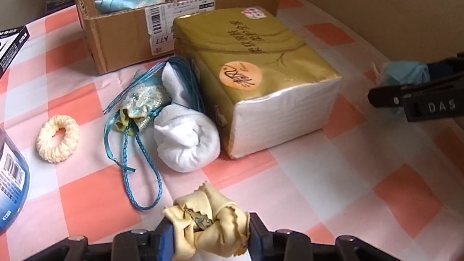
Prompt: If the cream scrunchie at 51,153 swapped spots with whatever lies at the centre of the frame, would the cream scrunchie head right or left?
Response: right

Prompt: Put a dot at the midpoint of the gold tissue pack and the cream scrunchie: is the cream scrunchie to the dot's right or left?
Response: left

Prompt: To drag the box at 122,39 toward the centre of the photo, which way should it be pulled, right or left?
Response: right

